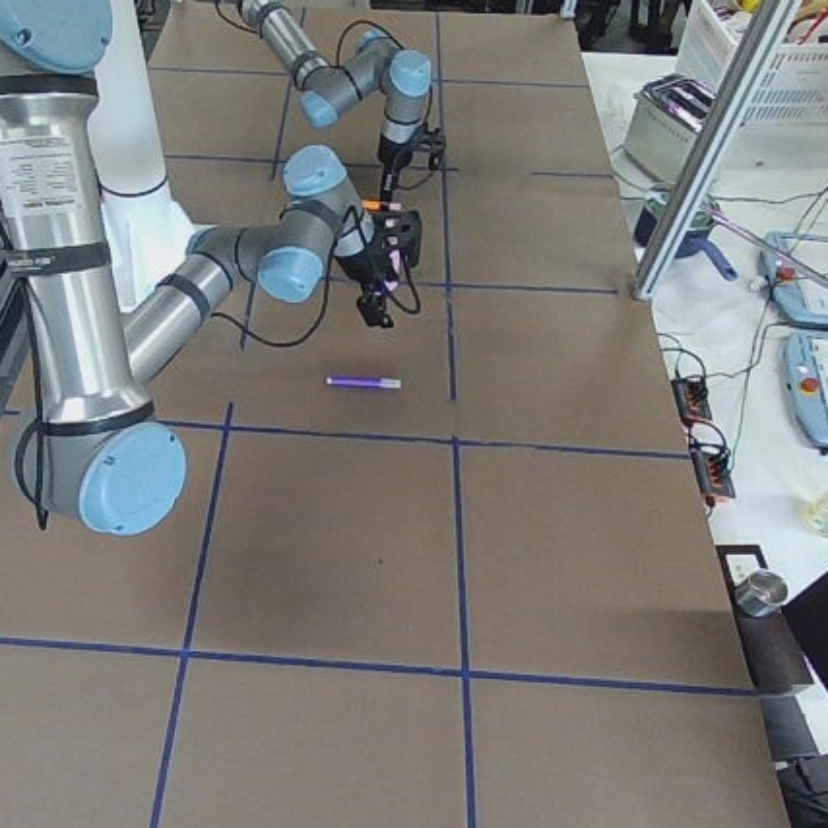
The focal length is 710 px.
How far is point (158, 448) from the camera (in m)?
0.712
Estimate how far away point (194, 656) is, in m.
1.024
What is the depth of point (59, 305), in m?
0.653
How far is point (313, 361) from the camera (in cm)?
134.2
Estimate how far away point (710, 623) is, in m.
1.054
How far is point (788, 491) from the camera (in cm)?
130.4
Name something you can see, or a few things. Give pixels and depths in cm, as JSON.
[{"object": "silver toaster", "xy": [666, 117], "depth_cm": 173.9}, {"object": "blue pot with lid", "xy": [697, 241], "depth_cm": 160.3}, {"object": "metal cup", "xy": [759, 592], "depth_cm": 109.4}, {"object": "orange black connector strip", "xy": [712, 464], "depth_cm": 128.9}, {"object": "aluminium frame post", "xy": [776, 30], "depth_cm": 101.0}]
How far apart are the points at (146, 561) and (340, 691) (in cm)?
36.0
